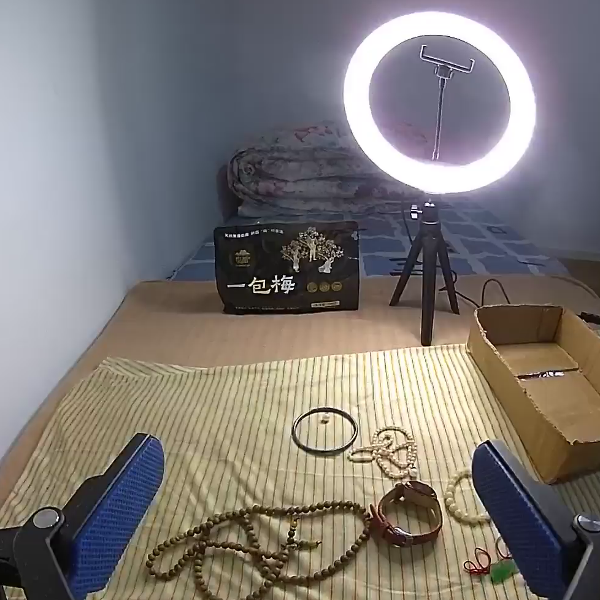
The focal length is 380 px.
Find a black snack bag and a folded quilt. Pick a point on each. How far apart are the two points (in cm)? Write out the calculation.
Black snack bag: at (289, 268), depth ≈ 60.8 cm
Folded quilt: at (295, 179), depth ≈ 122.4 cm
Gap across the image ≈ 42.1 cm
Depth gap = 122.4 - 60.8 = 61.6 cm
Total distance = sqrt(gap across the image^2 + depth gap^2) = sqrt(42.1^2 + 61.6^2) = 74.6 cm
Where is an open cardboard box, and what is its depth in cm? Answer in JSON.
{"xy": [565, 400], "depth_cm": 39.4}
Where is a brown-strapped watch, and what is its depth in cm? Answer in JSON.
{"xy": [408, 513], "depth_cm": 30.2}
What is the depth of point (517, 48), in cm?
125.3
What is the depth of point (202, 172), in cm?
107.2
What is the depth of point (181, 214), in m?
0.946
